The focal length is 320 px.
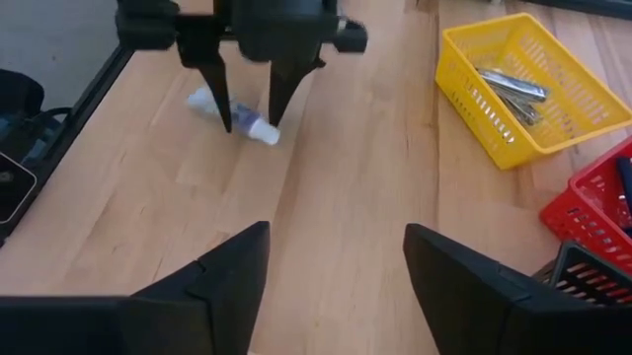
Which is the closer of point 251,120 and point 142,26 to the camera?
point 142,26

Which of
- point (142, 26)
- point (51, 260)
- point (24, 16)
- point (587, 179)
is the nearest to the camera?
point (142, 26)

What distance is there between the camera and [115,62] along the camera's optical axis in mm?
335

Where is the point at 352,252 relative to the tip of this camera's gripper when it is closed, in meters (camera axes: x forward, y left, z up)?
(0.149, -0.020, -0.041)

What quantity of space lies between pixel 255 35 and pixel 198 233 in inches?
6.27

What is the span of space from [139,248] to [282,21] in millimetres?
197

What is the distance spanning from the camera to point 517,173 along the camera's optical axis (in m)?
0.307

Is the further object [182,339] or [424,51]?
[424,51]

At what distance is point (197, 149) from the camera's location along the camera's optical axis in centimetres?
29.2

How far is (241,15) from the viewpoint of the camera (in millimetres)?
164

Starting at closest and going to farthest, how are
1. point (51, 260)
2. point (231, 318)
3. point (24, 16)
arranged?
point (231, 318) → point (51, 260) → point (24, 16)

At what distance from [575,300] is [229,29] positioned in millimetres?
237

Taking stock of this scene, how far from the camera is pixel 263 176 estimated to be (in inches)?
11.19

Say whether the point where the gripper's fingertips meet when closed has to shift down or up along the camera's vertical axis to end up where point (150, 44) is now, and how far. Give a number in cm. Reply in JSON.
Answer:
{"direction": "up", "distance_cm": 10.3}

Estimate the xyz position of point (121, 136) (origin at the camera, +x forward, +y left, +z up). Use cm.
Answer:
(29.3, 17.6, 3.9)

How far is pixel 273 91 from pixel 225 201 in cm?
10.6

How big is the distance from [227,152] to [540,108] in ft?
1.078

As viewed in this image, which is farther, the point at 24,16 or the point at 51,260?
the point at 24,16

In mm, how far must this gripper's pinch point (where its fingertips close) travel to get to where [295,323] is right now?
150

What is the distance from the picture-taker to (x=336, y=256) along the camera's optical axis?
0.255m

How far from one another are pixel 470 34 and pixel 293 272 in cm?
29.1

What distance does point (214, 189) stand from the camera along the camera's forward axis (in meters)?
0.274

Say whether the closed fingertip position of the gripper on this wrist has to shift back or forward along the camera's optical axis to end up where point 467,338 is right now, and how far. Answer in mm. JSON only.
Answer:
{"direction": "back", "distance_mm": 38}

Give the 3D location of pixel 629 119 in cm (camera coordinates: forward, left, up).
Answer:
(27.2, -27.0, 5.1)

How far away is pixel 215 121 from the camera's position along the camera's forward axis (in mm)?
308

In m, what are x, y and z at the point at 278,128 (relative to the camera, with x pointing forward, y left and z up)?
(0.311, 0.034, 0.049)

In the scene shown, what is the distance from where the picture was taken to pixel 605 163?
26.9 centimetres
